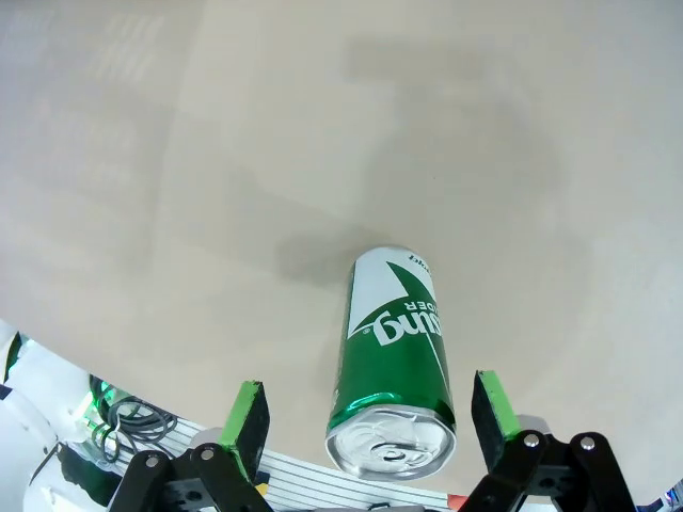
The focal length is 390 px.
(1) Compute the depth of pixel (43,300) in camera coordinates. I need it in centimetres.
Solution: ~28.3 cm
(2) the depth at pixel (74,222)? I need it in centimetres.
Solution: ~24.3 cm
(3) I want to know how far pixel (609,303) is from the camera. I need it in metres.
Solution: ~0.235 m
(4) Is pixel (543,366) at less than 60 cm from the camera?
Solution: yes
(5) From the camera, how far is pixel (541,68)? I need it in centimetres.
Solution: ~17.5 cm
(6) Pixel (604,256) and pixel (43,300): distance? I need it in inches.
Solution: ~18.3 in
